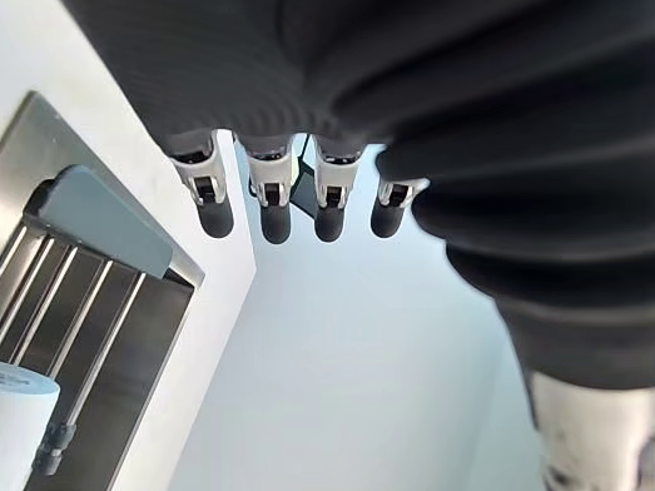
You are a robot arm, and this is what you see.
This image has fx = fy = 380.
depth of the point at (16,149)	18.7 centimeters.
the point at (16,149) to the point at (540,418) dist	24.9 centimeters.
camera proximity the point at (482,228) vs the point at (572,434)	The point at (482,228).
